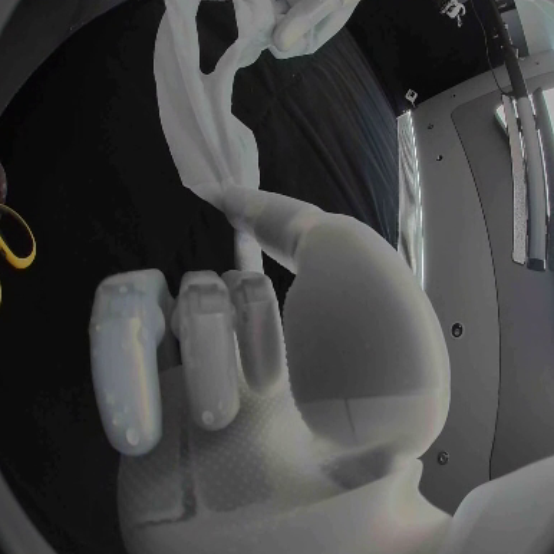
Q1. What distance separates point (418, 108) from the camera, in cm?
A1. 179.6 centimetres

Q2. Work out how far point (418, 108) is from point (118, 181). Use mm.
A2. 3202 millimetres

